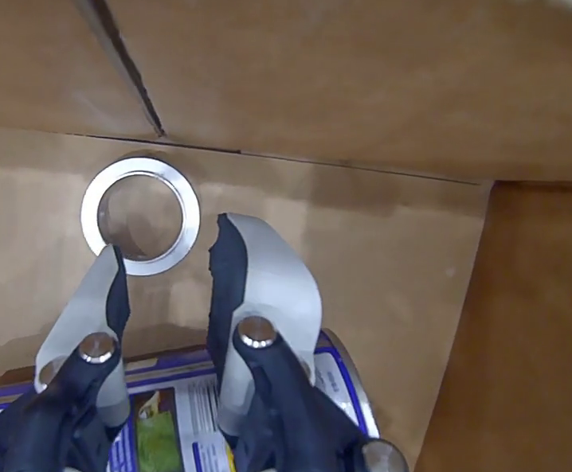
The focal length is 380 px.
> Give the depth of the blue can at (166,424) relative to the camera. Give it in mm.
About 117 millimetres from the camera.
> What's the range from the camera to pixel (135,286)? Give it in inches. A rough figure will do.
Around 6 inches.
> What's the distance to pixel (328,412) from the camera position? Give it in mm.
Roughly 76 millimetres.
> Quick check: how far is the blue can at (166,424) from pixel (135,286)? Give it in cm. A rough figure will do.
~7 centimetres
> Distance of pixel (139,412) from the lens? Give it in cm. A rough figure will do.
Depth: 12 centimetres.
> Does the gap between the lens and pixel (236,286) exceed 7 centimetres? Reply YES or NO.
YES
